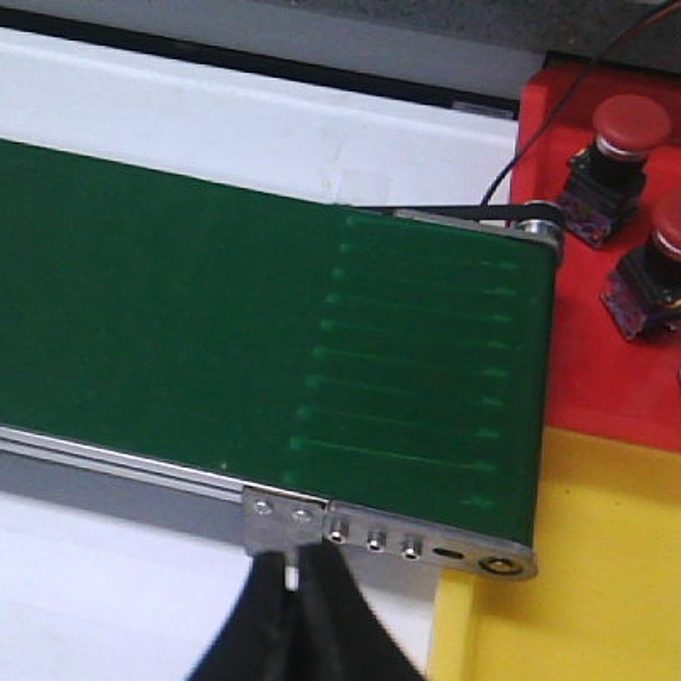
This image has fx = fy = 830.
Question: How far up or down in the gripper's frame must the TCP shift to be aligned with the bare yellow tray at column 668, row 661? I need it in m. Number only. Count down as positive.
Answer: 0.160

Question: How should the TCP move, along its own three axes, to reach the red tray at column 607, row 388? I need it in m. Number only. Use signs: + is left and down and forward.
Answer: (-0.155, 0.079, 0.300)

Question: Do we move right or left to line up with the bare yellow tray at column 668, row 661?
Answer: right

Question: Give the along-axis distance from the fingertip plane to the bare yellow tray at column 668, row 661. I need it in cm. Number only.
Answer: 19.2

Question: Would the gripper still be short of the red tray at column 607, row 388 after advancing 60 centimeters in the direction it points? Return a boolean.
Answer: False

